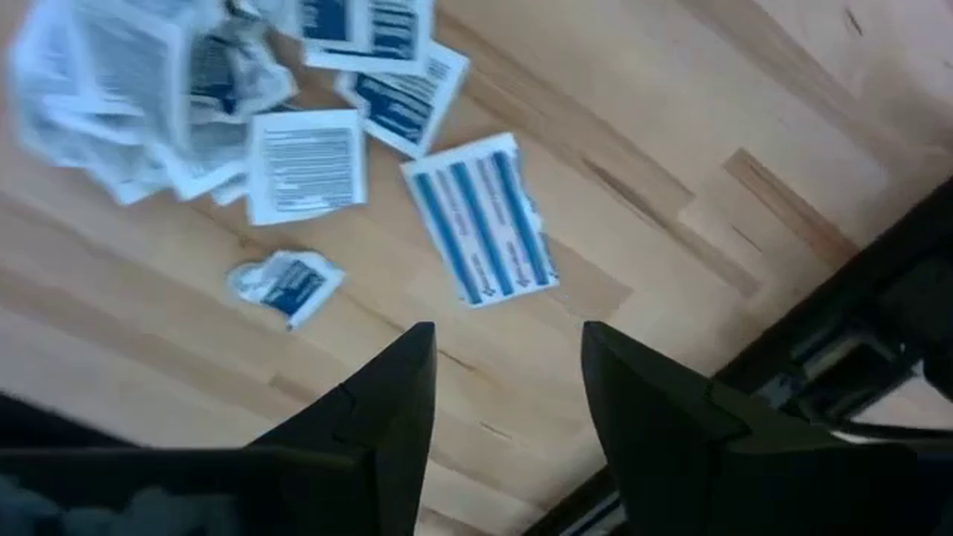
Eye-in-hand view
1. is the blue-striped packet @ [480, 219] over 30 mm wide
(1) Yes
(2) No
(1) Yes
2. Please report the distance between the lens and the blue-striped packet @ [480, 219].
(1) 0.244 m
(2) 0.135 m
(1) 0.244 m
